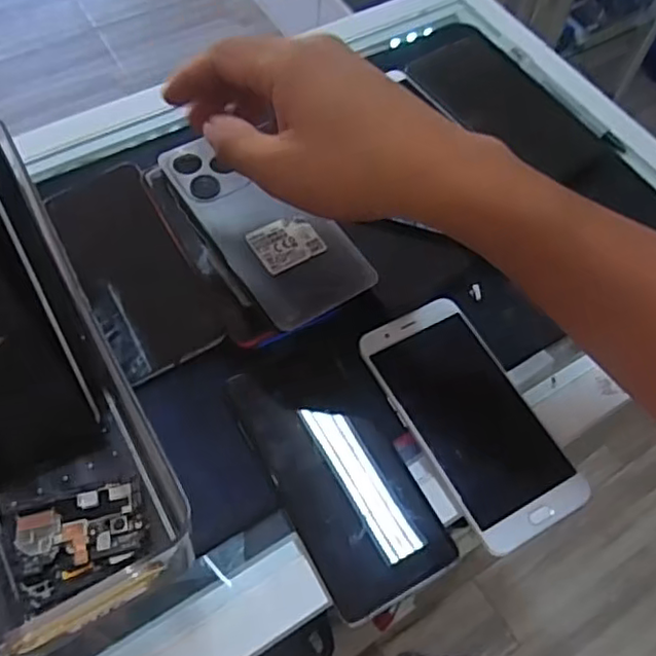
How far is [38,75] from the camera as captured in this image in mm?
2002

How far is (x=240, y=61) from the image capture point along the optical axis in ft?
1.007

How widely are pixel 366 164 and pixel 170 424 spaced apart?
0.647ft

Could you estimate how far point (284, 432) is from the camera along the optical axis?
0.387 metres

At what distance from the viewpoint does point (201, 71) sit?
1.067 ft

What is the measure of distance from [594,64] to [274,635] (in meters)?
1.496

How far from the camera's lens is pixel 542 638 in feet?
4.355

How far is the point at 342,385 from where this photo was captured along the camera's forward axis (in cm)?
40.1

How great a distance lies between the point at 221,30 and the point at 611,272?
1.978 meters

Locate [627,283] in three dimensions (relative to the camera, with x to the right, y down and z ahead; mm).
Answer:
(139, -21, 303)

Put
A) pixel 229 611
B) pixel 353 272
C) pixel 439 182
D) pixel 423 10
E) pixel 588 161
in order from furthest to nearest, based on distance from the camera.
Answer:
1. pixel 423 10
2. pixel 588 161
3. pixel 353 272
4. pixel 229 611
5. pixel 439 182

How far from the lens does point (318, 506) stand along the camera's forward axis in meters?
0.365

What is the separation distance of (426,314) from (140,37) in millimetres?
1971

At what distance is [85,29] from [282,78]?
2.060 metres

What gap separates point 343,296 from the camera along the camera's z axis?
39.9 centimetres

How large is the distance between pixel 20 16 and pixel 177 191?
1988 millimetres

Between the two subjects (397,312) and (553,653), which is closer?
(397,312)

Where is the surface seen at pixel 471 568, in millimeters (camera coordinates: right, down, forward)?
(296, 496, 1346)

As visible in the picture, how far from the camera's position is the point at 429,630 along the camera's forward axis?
1.303m

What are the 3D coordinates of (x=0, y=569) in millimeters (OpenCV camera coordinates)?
(-169, 125, 337)

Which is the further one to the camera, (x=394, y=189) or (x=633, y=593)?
(x=633, y=593)

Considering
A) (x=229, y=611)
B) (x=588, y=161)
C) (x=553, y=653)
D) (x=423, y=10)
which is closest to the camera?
(x=229, y=611)

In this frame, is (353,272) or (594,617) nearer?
(353,272)
